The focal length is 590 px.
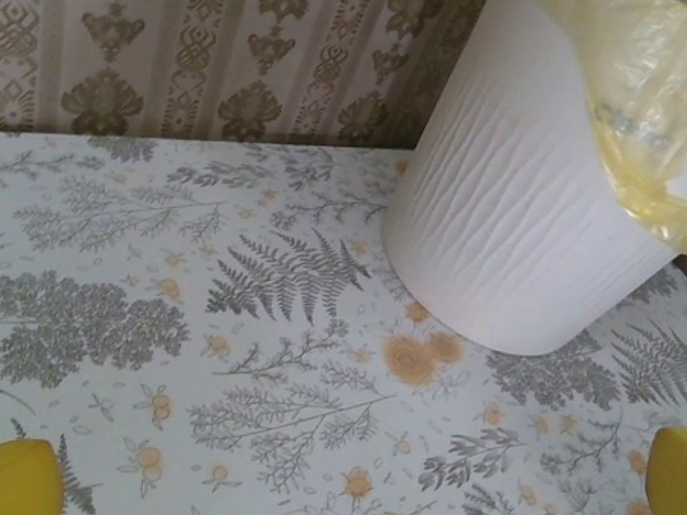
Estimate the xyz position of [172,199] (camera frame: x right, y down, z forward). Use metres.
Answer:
(-0.144, -0.049, 0.497)

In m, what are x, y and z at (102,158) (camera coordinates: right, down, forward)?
(-0.205, -0.084, 0.500)

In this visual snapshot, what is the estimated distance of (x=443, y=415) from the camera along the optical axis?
1.479 ft

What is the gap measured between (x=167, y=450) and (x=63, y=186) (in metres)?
0.234

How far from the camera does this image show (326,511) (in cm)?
36.5

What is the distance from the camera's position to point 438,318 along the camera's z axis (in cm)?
51.9

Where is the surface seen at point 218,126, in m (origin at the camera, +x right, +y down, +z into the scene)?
(-0.126, -0.131, 0.589)

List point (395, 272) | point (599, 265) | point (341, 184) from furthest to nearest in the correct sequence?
point (341, 184) → point (395, 272) → point (599, 265)

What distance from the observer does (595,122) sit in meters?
0.361

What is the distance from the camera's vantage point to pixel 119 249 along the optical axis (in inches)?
17.34

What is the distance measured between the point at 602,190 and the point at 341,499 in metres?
0.260

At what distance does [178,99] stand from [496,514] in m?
0.435

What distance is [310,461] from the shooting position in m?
0.384

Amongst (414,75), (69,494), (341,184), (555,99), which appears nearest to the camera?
(69,494)

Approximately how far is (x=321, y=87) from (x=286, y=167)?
9.5cm

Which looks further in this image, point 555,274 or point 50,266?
point 555,274

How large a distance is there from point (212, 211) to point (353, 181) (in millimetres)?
170

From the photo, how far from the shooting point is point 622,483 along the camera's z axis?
47.3 centimetres

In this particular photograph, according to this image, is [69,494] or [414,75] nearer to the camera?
[69,494]

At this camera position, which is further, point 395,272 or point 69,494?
point 395,272

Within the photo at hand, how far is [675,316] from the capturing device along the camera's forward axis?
0.678 m

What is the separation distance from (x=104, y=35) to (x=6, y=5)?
7.1 centimetres

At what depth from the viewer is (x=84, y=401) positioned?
0.353 meters
